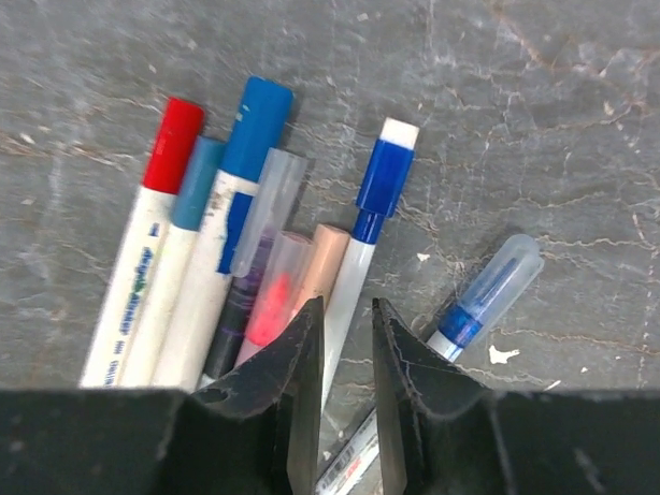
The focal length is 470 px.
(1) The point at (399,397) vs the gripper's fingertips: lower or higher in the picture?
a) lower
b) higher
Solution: a
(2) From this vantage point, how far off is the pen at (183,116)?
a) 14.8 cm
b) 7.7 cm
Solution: a
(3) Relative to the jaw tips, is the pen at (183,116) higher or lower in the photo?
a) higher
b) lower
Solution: a
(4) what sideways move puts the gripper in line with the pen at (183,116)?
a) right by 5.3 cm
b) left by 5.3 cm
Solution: b
